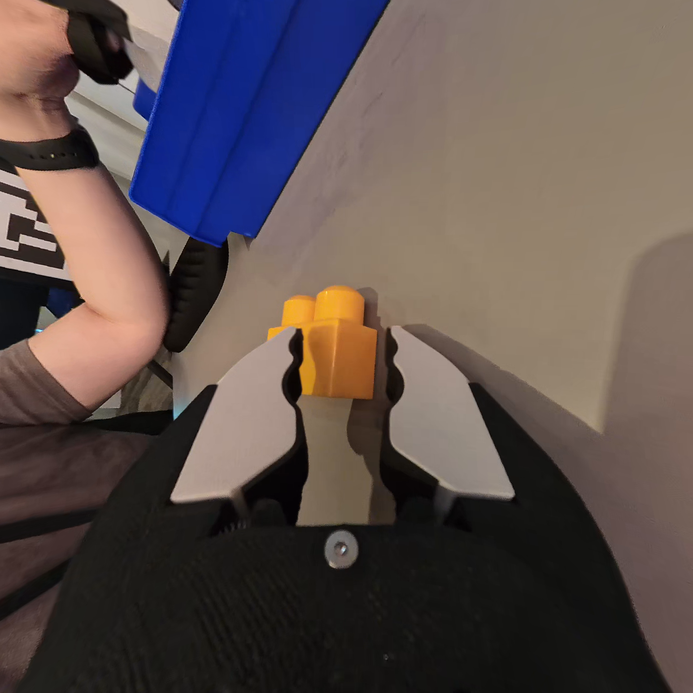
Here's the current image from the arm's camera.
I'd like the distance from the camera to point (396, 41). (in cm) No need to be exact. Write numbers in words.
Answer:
eighteen centimetres
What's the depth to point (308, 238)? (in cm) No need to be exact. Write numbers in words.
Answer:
twenty-two centimetres
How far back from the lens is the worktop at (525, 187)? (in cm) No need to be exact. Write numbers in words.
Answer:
twelve centimetres
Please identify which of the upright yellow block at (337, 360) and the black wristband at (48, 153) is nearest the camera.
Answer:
the upright yellow block
